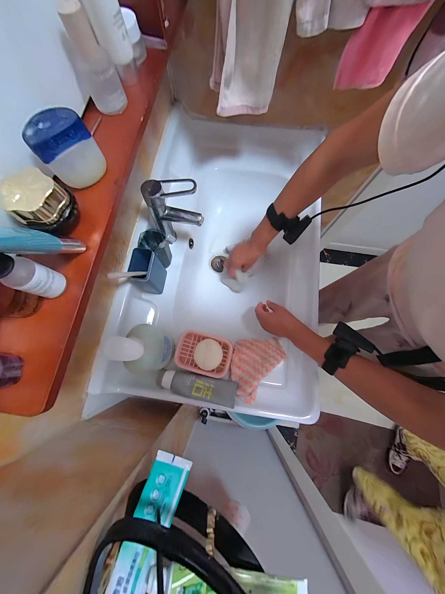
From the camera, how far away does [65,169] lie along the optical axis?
0.694 feet

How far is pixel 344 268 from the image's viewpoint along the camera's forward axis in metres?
1.322

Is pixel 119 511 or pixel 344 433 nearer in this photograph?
pixel 119 511

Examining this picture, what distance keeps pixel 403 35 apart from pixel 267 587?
0.781 metres

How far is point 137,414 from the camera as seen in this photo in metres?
0.449

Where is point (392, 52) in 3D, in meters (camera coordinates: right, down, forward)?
(0.290, -0.416, 0.334)

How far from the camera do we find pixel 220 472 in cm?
67.6

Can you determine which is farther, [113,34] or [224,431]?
[224,431]

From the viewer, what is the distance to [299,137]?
588 millimetres

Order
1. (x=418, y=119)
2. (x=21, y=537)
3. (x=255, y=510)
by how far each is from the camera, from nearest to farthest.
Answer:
(x=21, y=537), (x=418, y=119), (x=255, y=510)

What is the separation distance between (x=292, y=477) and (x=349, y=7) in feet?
3.392

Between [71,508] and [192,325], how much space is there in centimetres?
44.1

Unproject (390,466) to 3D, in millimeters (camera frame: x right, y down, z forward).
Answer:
(847, 857, 987)

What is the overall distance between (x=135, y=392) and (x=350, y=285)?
687 millimetres

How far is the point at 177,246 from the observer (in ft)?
1.806

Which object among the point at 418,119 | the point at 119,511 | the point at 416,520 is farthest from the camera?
the point at 416,520

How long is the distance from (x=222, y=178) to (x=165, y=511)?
2.432ft

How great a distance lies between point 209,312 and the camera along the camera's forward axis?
63.8cm

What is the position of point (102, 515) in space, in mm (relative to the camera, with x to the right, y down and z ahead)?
(-118, 214, 192)

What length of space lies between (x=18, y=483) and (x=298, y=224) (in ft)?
1.925

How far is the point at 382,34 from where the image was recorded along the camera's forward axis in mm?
317

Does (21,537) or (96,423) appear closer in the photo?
(21,537)

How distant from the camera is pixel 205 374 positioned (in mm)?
429
